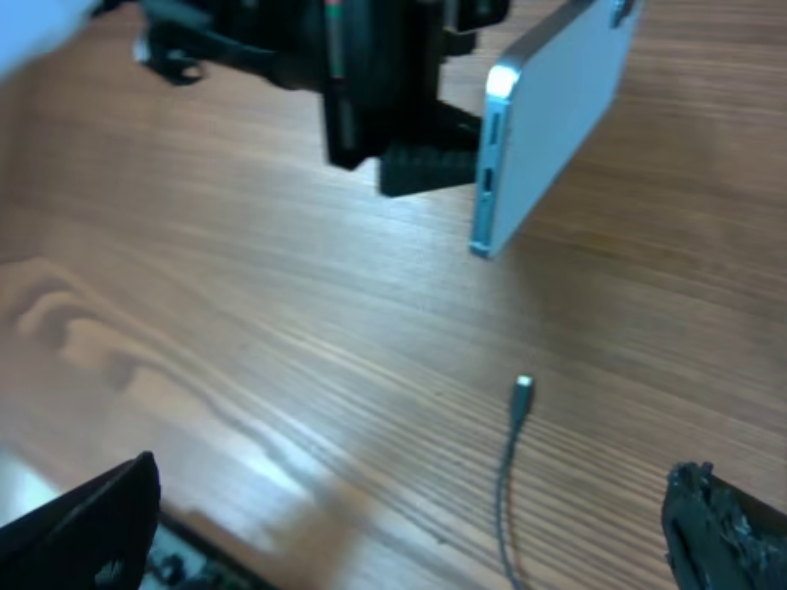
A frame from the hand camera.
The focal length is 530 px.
<question>In this image, is the phone near [553, 81] less than 28 cm from the tips of the fingers?</question>
<answer>yes</answer>
